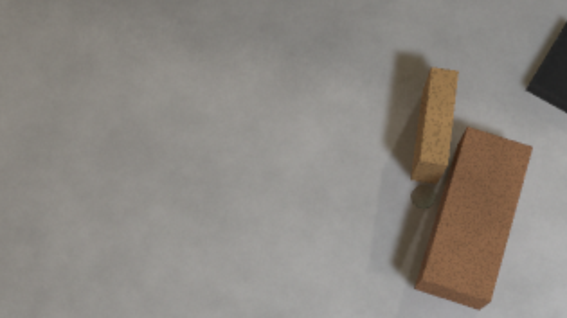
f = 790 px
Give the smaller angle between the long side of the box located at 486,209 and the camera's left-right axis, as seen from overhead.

71°.

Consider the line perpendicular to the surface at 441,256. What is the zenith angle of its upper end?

1°.

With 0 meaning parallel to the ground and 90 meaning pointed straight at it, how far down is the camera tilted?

70°.

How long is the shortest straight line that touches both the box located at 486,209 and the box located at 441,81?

7 mm.

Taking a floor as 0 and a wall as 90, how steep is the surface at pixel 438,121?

0°.

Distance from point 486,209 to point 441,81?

116 mm.

